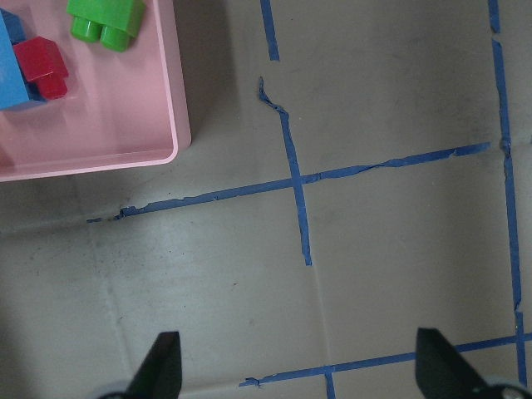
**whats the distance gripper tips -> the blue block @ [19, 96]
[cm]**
Approximately 39.1 centimetres.

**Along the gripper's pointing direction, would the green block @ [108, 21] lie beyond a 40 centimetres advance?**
No.

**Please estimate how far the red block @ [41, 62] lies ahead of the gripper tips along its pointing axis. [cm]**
Approximately 25.0 centimetres.

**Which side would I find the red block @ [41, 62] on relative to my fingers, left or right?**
Left.

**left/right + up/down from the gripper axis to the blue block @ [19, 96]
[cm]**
26.7 centimetres left, 13.7 centimetres up.

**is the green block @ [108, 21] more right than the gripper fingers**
No.

